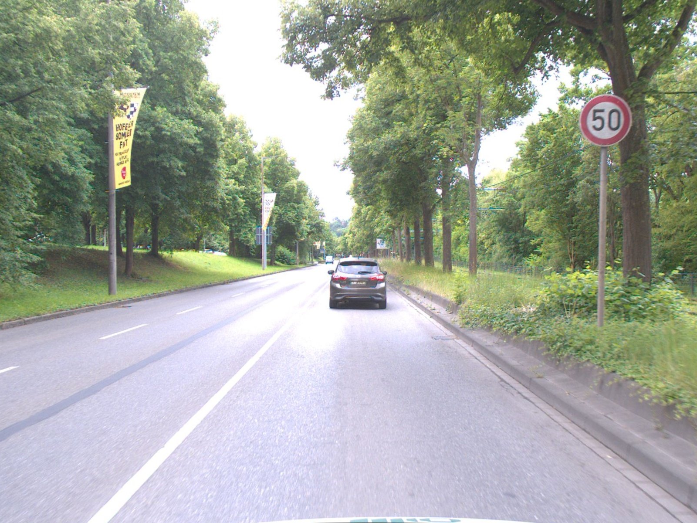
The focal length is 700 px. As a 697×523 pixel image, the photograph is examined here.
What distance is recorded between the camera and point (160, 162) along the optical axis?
32771mm

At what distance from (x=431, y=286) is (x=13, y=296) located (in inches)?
543

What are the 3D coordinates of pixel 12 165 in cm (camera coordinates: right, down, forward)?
(-969, -264, 2058)

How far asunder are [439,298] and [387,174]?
700 inches

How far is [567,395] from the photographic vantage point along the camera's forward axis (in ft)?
23.7

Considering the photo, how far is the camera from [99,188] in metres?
32.3

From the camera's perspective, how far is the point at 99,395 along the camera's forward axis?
7601 millimetres

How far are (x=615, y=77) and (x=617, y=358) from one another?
624 centimetres

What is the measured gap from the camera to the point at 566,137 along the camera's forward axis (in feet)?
176

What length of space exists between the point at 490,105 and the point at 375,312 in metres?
6.36

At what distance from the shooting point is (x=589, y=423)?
6379 millimetres

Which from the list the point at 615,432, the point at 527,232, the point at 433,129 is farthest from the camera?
the point at 527,232

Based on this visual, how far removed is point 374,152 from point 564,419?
2712 centimetres

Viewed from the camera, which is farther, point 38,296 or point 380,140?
point 380,140

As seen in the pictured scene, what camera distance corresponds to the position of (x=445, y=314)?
57.7 feet

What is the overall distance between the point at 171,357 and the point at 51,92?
12560 mm

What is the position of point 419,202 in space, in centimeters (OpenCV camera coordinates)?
(462, -363, 4533)

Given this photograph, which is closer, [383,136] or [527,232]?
[383,136]

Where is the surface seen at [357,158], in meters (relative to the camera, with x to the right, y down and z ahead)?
(0.47, -4.90, 35.10)

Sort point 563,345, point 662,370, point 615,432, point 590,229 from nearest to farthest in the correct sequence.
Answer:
1. point 615,432
2. point 662,370
3. point 563,345
4. point 590,229

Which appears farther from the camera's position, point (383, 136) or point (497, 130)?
point (383, 136)

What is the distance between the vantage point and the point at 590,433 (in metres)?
6.13

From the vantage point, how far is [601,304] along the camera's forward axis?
1133cm
